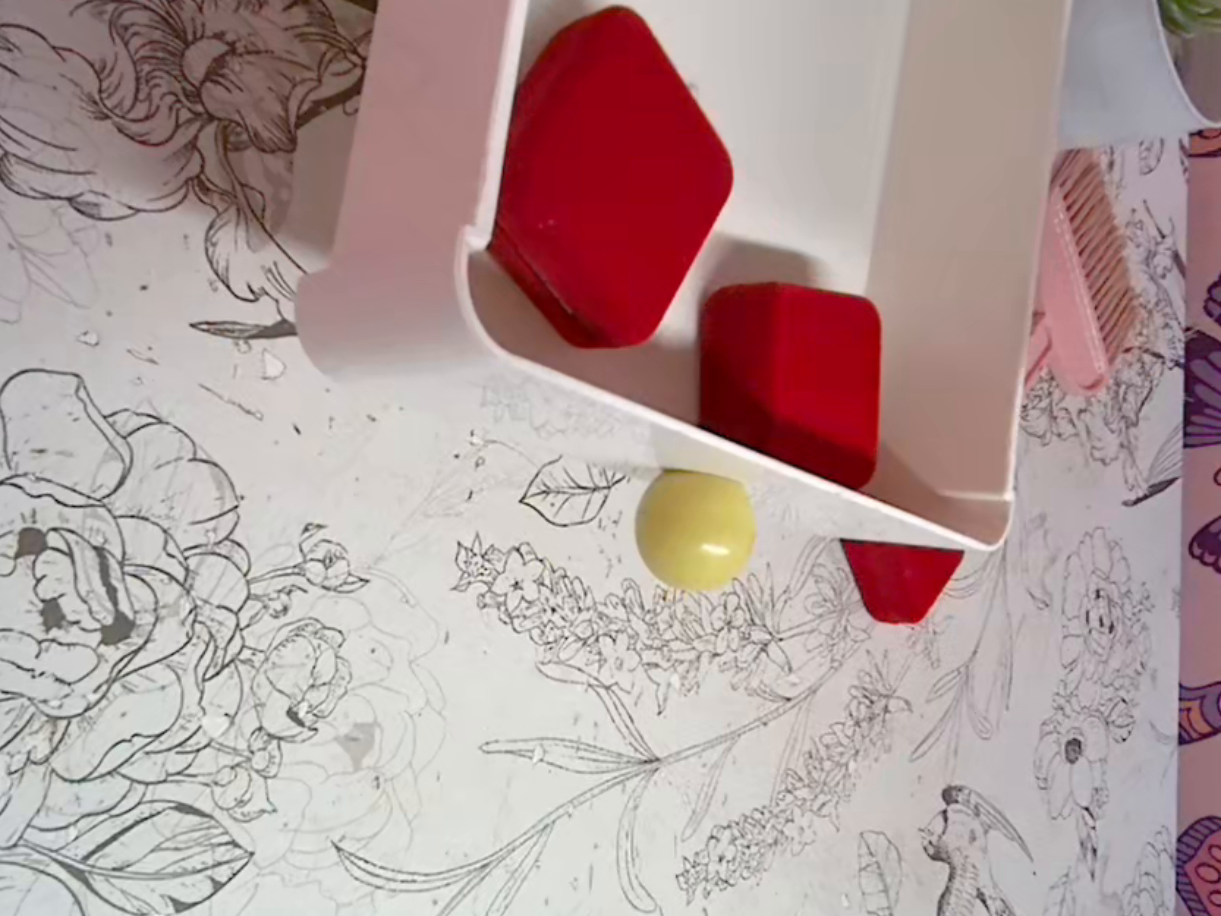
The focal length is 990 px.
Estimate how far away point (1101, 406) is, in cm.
61.8
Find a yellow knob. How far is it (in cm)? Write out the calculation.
Position in the image: (694, 529)
Edges: (635, 531), (755, 531)
Apparent span = 755 − 635 = 120 px
Real span ≈ 2.8 cm
Depth = focal length × real span / apparent span = 990 × 2.8 / 120 = 23.1 cm
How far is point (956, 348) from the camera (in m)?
0.280
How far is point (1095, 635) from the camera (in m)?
0.609
